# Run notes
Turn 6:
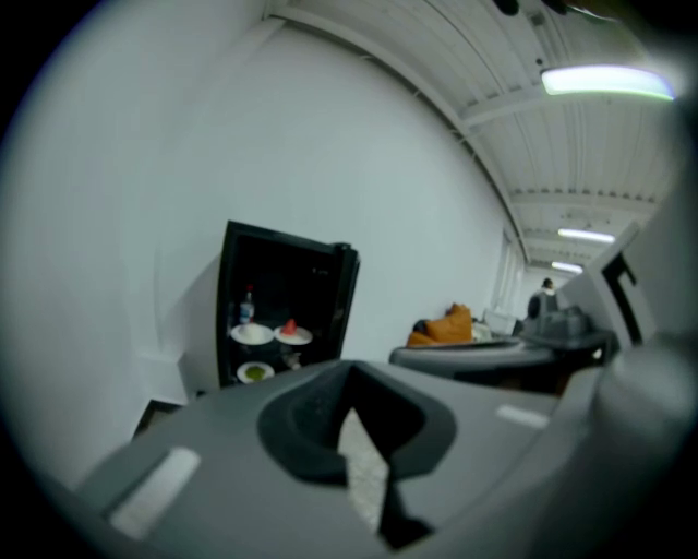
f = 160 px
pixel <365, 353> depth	115.6 cm
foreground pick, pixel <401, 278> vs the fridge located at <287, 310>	the fridge located at <287, 310>
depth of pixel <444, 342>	125.6 cm
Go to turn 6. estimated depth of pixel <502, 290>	265.6 cm
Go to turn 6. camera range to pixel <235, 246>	39.2 cm
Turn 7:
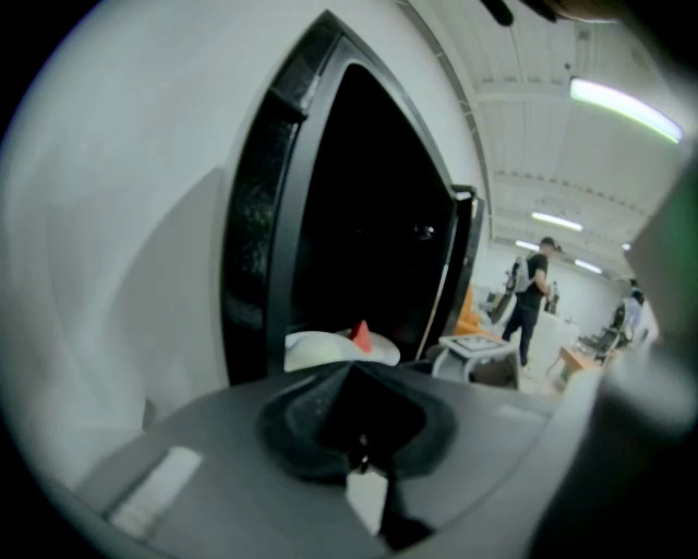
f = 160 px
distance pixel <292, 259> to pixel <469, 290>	173.6 cm
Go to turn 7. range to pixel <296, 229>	7.8 cm
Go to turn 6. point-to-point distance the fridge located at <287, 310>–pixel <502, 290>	389.5 cm
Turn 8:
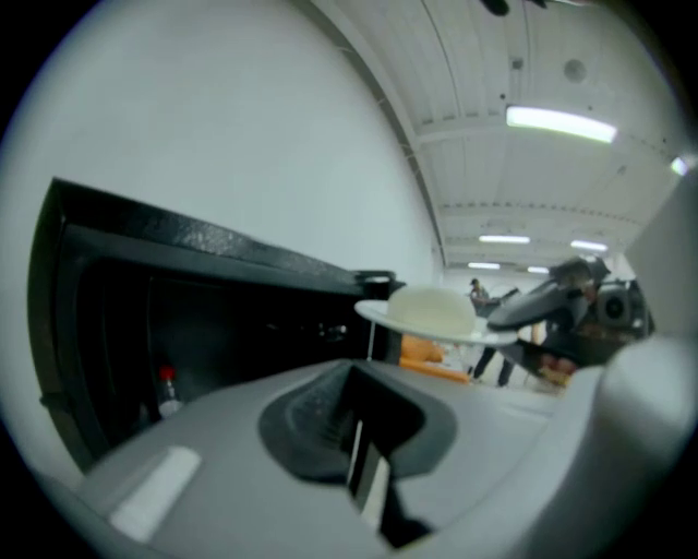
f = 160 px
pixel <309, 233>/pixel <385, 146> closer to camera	pixel <309, 233>
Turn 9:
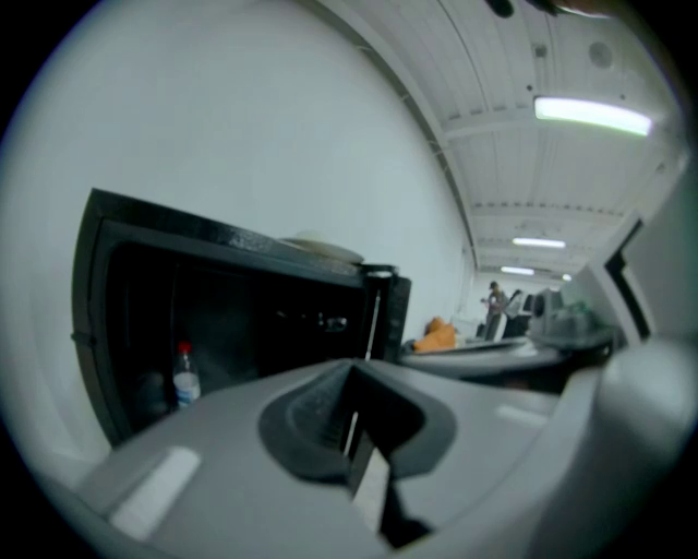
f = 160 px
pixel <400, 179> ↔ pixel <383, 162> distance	21.6 cm
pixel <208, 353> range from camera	32.5 cm
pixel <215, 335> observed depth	34.0 cm
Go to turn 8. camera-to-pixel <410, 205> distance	181.0 cm
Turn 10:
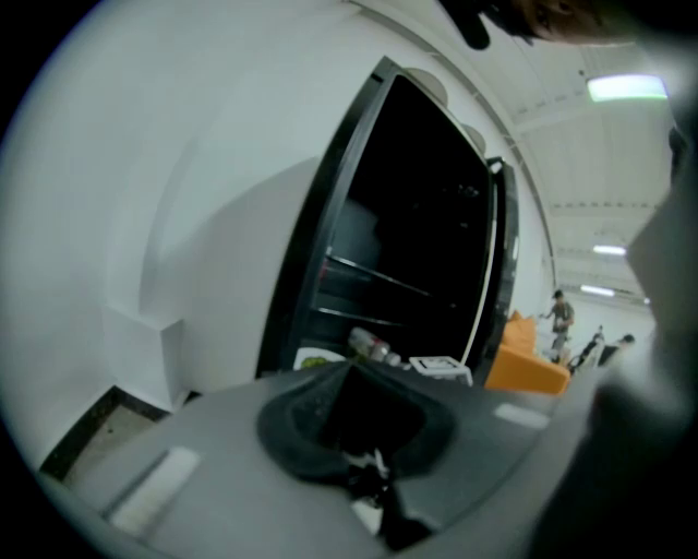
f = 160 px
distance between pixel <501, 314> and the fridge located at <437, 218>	28.3 cm
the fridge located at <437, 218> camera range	39.9 cm
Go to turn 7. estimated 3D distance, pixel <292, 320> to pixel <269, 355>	39.0 cm
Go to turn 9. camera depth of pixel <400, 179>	101.1 cm
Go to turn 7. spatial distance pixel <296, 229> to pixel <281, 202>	1.5 cm
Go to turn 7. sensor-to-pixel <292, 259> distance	8.1 cm
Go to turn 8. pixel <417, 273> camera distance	209.1 cm
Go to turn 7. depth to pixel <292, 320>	44.8 cm
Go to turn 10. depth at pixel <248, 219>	41.4 cm
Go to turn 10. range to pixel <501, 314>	25.9 cm
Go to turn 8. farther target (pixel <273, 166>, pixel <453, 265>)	pixel <453, 265>
